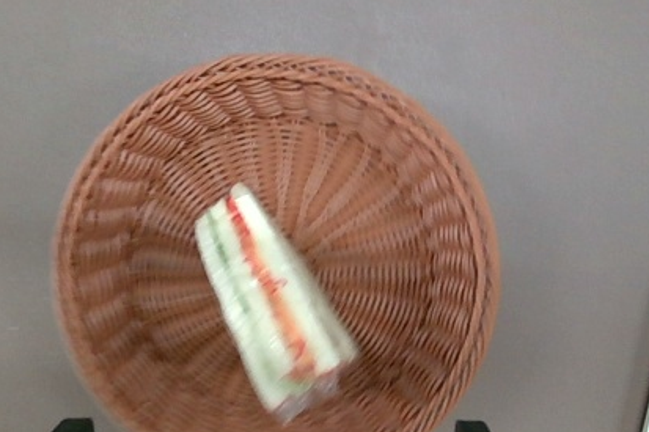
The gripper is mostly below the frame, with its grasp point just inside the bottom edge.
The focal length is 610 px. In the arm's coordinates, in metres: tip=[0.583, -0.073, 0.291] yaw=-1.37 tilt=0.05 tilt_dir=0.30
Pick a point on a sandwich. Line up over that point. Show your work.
Sandwich: at (269, 299)
Spot straight below the gripper: (304, 284)
Offset right in the picture ≈ -0.021 m
Offset up in the picture ≈ -0.007 m
Picture right, in the arm's axes = (cos(yaw), sin(yaw)) = (cos(-1.37), sin(-1.37)) = (0.199, -0.980)
Picture up, in the arm's axes = (-sin(yaw), cos(yaw)) = (0.980, 0.199)
Move = offset right × picture right + offset up × picture up = -0.021 × (0.199, -0.980) + (-0.007) × (0.980, 0.199) = (-0.011, 0.019) m
Target = tip + move = (0.583, -0.073) + (-0.011, 0.019) = (0.572, -0.054) m
Length of the move = √((-0.011)² + 0.019²) = 0.022 m
Lined up before the move (within 0.02 m)? 0.022 ≥ 0.02, so no
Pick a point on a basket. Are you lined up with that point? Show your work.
Basket: at (132, 164)
Spot straight below the gripper: (304, 284)
Offset right in the picture ≈ -0.115 m
Offset up in the picture ≈ 0.073 m
Picture right, in the arm's axes = (cos(yaw), sin(yaw)) = (cos(-1.37), sin(-1.37)) = (0.199, -0.980)
Picture up, in the arm's axes = (-sin(yaw), cos(yaw)) = (0.980, 0.199)
Move = offset right × picture right + offset up × picture up = -0.115 × (0.199, -0.980) + 0.073 × (0.980, 0.199) = (0.049, 0.127) m
Target = tip + move = (0.583, -0.073) + (0.049, 0.127) = (0.632, 0.054) m
Length of the move = √(0.049² + 0.127²) = 0.136 m
Lined up (within 0.02 m)? 0.136 ≥ 0.02, so no
